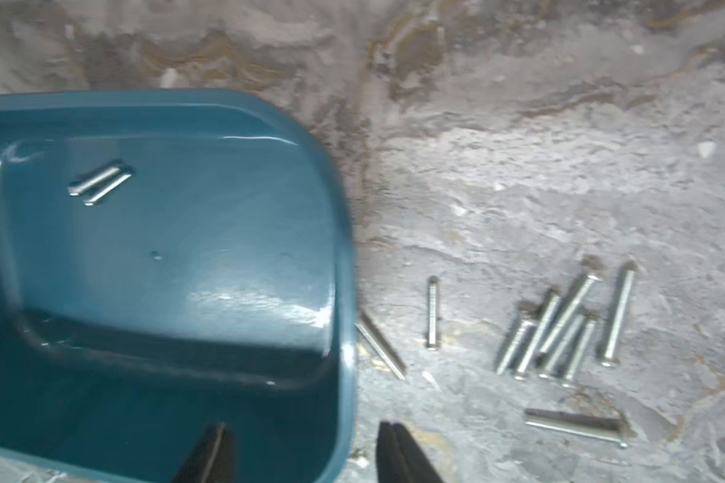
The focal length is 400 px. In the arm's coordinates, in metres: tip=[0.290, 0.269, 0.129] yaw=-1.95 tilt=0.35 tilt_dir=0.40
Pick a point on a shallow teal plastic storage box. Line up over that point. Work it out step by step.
Shallow teal plastic storage box: at (86, 331)
Going straight down, the gripper lands at: (370, 271)
Gap right in the picture ≈ -0.178 m
Gap up in the picture ≈ -0.054 m
Picture right, in the arm's axes = (cos(yaw), sin(yaw)) = (cos(-1.95), sin(-1.95)) = (-0.370, -0.929)
Picture up, in the arm's axes = (-sin(yaw), cos(yaw)) = (0.929, -0.370)
Move = gap right × picture right + gap up × picture up = -0.178 × (-0.370, -0.929) + (-0.054) × (0.929, -0.370) = (0.016, 0.185) m
Target = tip + move = (0.290, 0.269) + (0.016, 0.185) = (0.306, 0.454) m
Length of the move = √(0.016² + 0.185²) = 0.186 m
Lined up before moving (within 0.02 m)? 0.186 ≥ 0.02, so no
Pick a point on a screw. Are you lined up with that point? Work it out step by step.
Screw: at (629, 266)
Going straight down, the gripper lands at: (370, 271)
Gap right in the picture ≈ 0.115 m
Gap up in the picture ≈ 0.012 m
Picture right, in the arm's axes = (cos(yaw), sin(yaw)) = (cos(-1.95), sin(-1.95)) = (-0.370, -0.929)
Picture up, in the arm's axes = (-sin(yaw), cos(yaw)) = (0.929, -0.370)
Move = gap right × picture right + gap up × picture up = 0.115 × (-0.370, -0.929) + 0.012 × (0.929, -0.370) = (-0.031, -0.111) m
Target = tip + move = (0.290, 0.269) + (-0.031, -0.111) = (0.259, 0.158) m
Length of the move = √((-0.031)² + (-0.111)²) = 0.115 m
Lined up (within 0.02 m)? 0.115 ≥ 0.02, so no
